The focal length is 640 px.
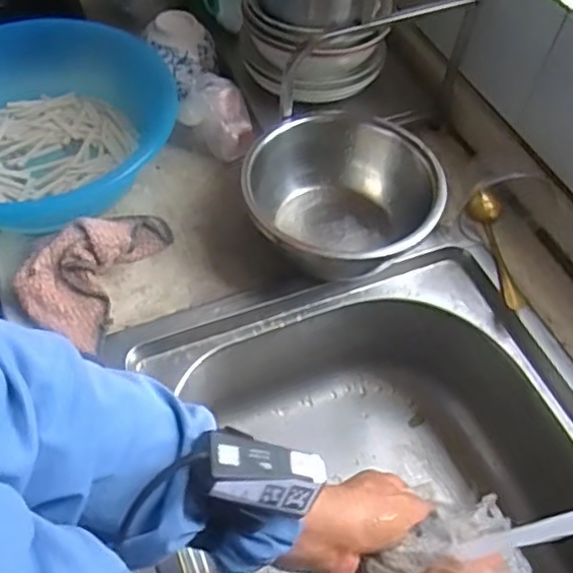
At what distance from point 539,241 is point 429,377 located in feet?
0.645

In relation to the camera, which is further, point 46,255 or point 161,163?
point 161,163

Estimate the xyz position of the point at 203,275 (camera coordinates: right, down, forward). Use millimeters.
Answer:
(-88, -12, 669)

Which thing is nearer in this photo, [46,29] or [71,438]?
[71,438]

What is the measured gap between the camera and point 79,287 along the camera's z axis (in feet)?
2.085

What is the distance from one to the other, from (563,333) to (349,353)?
232 millimetres

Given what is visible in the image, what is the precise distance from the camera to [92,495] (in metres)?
0.341

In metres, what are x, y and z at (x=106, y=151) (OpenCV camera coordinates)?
(-0.215, -0.160, 0.736)

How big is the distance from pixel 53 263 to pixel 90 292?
47 millimetres

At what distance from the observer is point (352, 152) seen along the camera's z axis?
69.9cm

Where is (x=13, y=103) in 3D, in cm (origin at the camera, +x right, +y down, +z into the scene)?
(-33.9, -22.8, 75.7)

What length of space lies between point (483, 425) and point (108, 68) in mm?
619

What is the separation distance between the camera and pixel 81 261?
625 millimetres

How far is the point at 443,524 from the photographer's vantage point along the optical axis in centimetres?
46.6

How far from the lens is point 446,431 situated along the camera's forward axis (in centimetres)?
78.2

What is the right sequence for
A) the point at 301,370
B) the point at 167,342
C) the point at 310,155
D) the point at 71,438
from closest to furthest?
the point at 71,438 → the point at 167,342 → the point at 310,155 → the point at 301,370

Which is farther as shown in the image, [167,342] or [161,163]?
[161,163]

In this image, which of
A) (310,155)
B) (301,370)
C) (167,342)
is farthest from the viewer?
(301,370)

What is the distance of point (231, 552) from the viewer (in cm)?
38.7

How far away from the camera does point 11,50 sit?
29.28 inches

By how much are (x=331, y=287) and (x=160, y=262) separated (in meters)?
0.184

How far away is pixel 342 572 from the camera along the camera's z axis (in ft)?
1.396

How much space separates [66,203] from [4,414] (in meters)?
0.359
